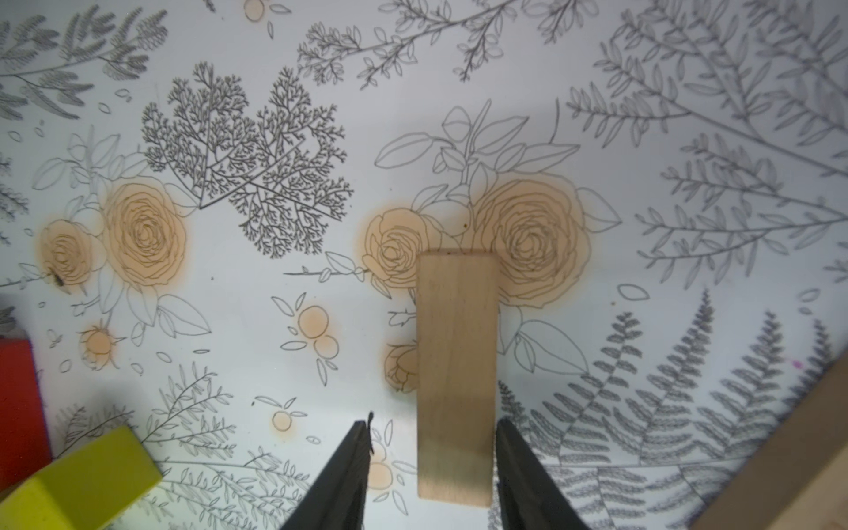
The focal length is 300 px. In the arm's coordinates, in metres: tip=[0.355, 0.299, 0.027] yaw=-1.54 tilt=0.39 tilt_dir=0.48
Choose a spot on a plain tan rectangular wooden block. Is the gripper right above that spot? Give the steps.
Plain tan rectangular wooden block: pixel (456, 358)
Spot straight below the gripper: (430, 436)
Offset right in the image ≈ 0.008 m
Offset up in the image ≈ 0.026 m
Image right, in the arm's axes = (cos(yaw), sin(yaw)) = (cos(-1.54), sin(-1.54)) = (0.031, -1.000)
Image up, in the arm's axes = (-sin(yaw), cos(yaw)) = (1.000, 0.031)
Move = offset right × image right + offset up × image up = 0.008 × (0.031, -1.000) + 0.026 × (1.000, 0.031) = (0.026, -0.007) m
Goal = tip + move = (0.355, 0.299) + (0.026, -0.007) = (0.381, 0.292) m
Distance to move = √(0.026² + (-0.007)²) = 0.027 m
Lined up (within 0.02 m)? 0.027 ≥ 0.02, so no
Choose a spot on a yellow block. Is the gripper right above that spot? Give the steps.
Yellow block: pixel (87, 473)
Spot straight below the gripper: (430, 436)
Offset right in the image ≈ -0.137 m
Offset up in the image ≈ -0.028 m
Image right, in the arm's axes = (cos(yaw), sin(yaw)) = (cos(-1.54), sin(-1.54)) = (0.031, -1.000)
Image up, in the arm's axes = (-sin(yaw), cos(yaw)) = (1.000, 0.031)
Move = offset right × image right + offset up × image up = -0.137 × (0.031, -1.000) + (-0.028) × (1.000, 0.031) = (-0.032, 0.136) m
Goal = tip + move = (0.355, 0.299) + (-0.032, 0.136) = (0.323, 0.435) m
Distance to move = √((-0.032)² + 0.136²) = 0.140 m
Lined up (within 0.02 m)? 0.140 ≥ 0.02, so no
